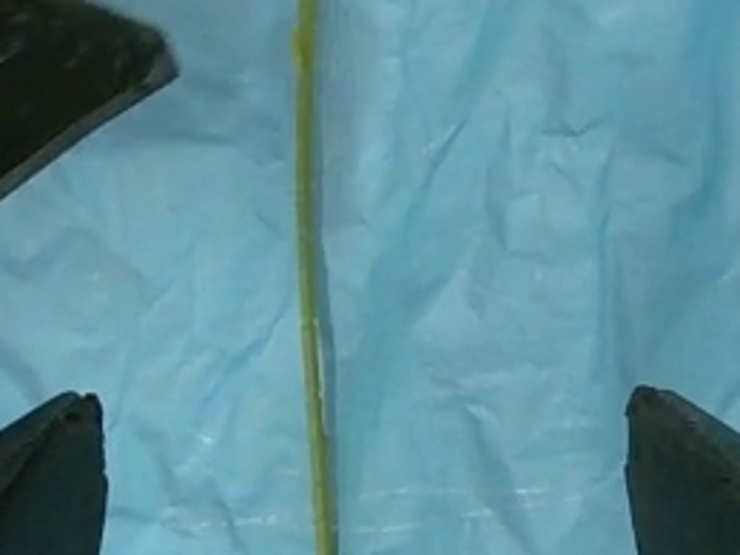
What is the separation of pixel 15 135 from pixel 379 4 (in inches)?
6.25

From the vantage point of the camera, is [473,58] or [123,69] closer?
[123,69]

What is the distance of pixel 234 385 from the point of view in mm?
397

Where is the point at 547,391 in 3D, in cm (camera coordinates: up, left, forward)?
(-3.1, -4.9, 33.9)

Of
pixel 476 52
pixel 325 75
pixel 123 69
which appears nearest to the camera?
pixel 123 69

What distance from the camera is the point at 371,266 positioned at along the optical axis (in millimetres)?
373

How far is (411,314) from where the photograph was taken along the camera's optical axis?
36.4 centimetres

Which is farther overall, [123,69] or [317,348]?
[317,348]

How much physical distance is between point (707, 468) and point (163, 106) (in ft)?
1.096

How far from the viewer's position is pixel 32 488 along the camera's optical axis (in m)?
0.118

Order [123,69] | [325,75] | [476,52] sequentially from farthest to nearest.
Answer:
1. [325,75]
2. [476,52]
3. [123,69]

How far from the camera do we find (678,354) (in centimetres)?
31.9

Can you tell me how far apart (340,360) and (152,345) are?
0.076 metres

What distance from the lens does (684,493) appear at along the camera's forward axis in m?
0.123

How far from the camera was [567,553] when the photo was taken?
13.07 inches

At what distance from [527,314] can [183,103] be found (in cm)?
14.8

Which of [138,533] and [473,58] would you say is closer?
[473,58]

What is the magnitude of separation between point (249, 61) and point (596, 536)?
0.192 m

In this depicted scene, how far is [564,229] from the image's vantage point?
34.2 centimetres

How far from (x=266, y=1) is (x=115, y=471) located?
0.544 ft

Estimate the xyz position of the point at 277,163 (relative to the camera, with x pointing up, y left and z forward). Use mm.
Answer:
(37, 30, 395)

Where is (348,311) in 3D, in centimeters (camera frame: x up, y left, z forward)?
(-1.0, 0.7, 37.6)

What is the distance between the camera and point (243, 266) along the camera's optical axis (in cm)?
39.9
